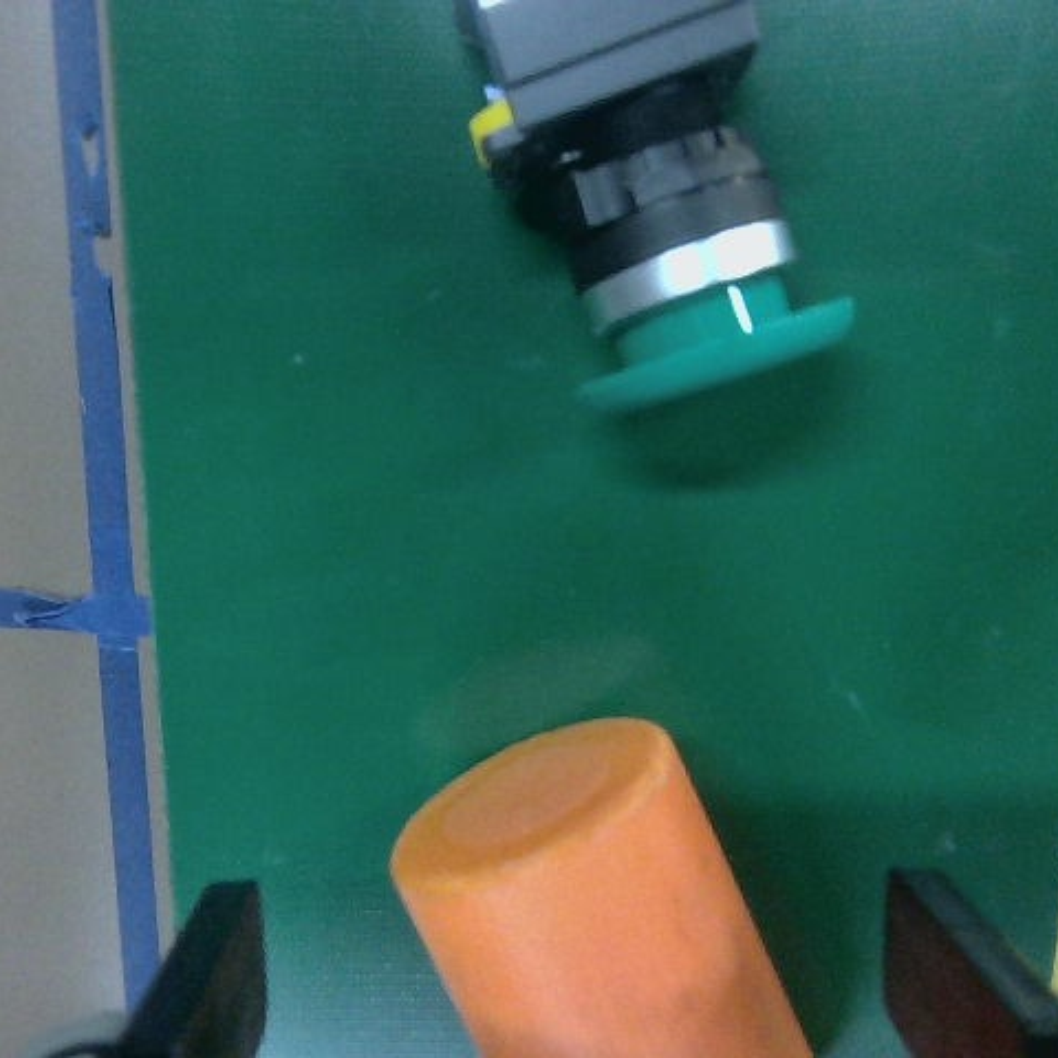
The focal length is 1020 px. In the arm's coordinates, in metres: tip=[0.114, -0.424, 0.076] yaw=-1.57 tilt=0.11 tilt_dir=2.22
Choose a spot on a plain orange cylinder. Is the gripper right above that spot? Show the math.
Plain orange cylinder: at (589, 882)
Going straight down, the gripper lands at: (568, 905)
Error right in the picture ≈ 0.003 m
Error up in the picture ≈ 0.018 m
Picture right, in the arm's axes = (cos(yaw), sin(yaw)) = (cos(-1.57), sin(-1.57)) = (0.001, -1.000)
Picture up, in the arm's axes = (-sin(yaw), cos(yaw)) = (1.000, 0.001)
Move = error right × picture right + error up × picture up = 0.003 × (0.001, -1.000) + 0.018 × (1.000, 0.001) = (0.018, -0.003) m
New position = tip + move = (0.114, -0.424) + (0.018, -0.003) = (0.132, -0.427) m
Length of the move = √(0.018² + (-0.003)²) = 0.018 m
Lined up (within 0.02 m)? 0.018 < 0.02, so yes
